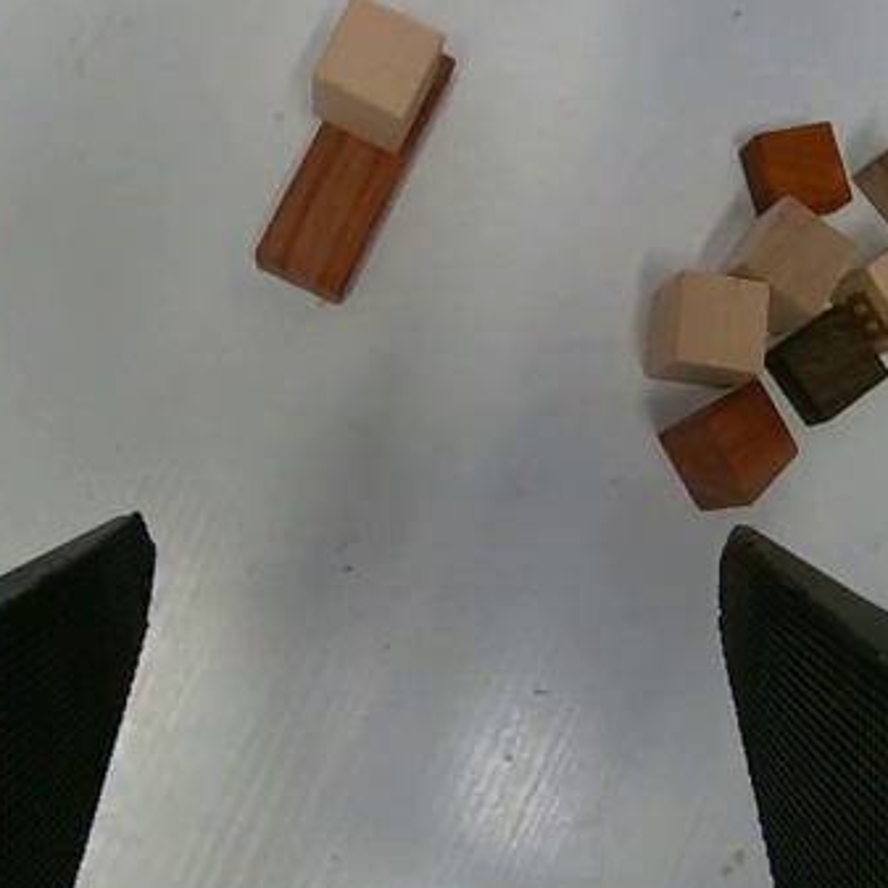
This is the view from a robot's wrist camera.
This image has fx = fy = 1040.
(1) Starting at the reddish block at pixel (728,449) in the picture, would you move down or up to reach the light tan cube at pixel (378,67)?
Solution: up
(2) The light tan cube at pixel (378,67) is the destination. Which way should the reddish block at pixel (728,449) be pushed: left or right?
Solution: left
